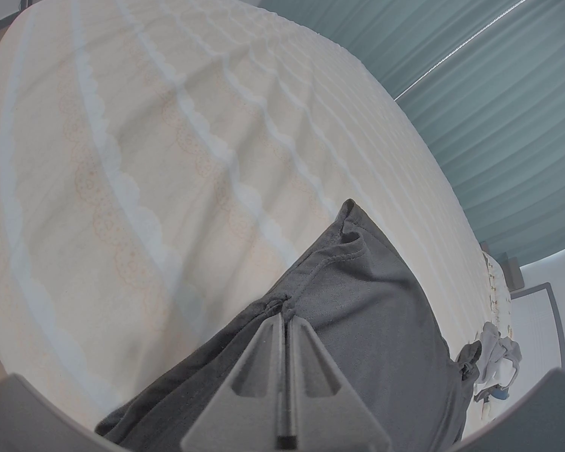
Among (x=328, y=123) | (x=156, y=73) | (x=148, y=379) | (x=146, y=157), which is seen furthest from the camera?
(x=328, y=123)

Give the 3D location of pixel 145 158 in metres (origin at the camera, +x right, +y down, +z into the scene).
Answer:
(-0.094, -0.045, 0.113)

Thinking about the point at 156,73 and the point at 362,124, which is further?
the point at 362,124

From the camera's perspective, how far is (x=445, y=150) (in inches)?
43.23

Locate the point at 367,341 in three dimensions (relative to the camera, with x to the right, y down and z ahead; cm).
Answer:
(7.4, 10.1, 14.8)

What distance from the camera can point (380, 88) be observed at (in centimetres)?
82.7

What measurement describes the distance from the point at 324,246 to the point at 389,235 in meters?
0.137

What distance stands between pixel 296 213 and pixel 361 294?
0.092 m

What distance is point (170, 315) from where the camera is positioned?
92mm

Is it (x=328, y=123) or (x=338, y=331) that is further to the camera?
(x=328, y=123)

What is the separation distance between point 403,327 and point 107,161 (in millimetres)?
304

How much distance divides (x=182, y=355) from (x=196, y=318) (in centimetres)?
2.2

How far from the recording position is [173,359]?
0.277 ft

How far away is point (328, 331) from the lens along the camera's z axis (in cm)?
13.2

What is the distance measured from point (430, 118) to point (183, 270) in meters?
1.663

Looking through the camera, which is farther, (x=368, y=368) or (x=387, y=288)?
(x=387, y=288)

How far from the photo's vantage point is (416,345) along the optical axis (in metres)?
0.186

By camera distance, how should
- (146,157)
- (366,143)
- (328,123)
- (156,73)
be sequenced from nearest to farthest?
(146,157) < (156,73) < (328,123) < (366,143)

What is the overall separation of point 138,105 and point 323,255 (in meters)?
0.192

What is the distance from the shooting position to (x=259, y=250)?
0.446ft

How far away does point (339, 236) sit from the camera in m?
0.177

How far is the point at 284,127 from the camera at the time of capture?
201 mm

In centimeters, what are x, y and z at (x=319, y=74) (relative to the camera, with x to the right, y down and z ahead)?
(7.9, -33.0, 35.3)
